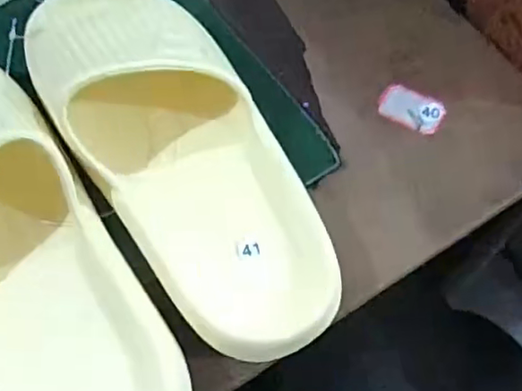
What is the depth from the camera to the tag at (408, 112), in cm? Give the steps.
Edge pixels: (380, 95), (442, 122)
Physical size parallel to the image plane: about 4.0 cm
Size in pixels = sqrt((442 - 380)^2 + (122 - 95)^2) = 68 px
Focal length: about 600 px
Distance from the camera = focal length * physical size / size in pixels = 600 * 4.0 / 68 = 35.3 cm
